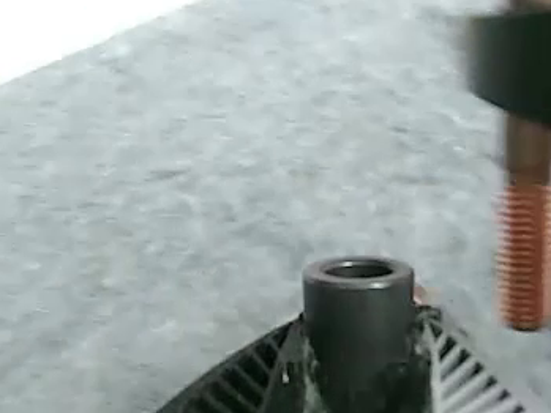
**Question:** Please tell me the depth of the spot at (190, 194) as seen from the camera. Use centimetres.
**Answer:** about 31.9 cm

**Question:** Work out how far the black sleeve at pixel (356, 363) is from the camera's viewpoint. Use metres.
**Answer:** about 0.115 m

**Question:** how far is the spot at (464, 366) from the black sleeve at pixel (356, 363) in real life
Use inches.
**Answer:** about 0.7 in

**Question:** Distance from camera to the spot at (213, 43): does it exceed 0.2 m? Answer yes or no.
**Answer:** yes

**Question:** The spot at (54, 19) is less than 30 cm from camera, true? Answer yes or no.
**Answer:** no

